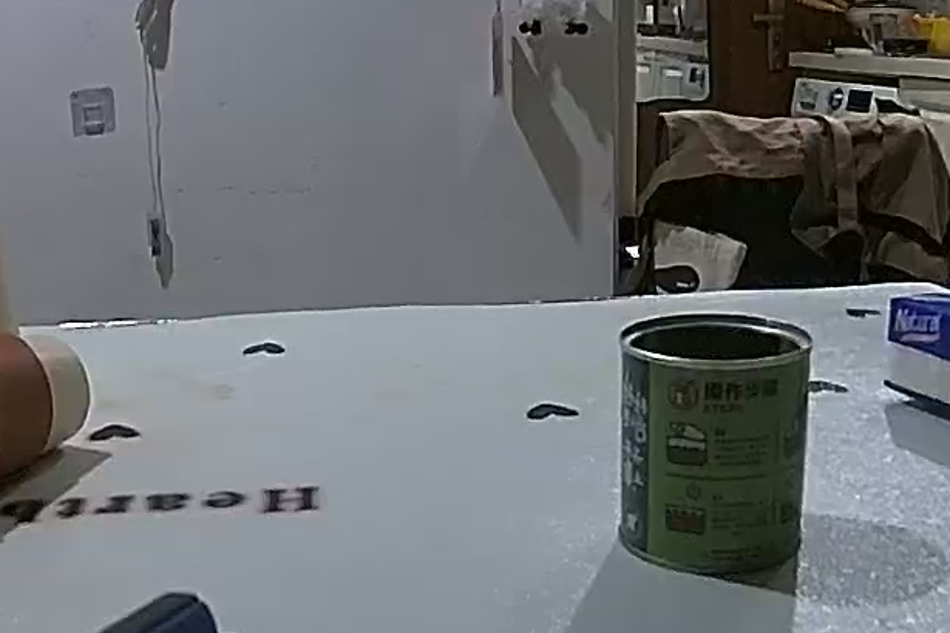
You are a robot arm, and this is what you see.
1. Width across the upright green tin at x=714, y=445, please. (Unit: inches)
2.8 in
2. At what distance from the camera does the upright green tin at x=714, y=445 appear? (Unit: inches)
16.6 in
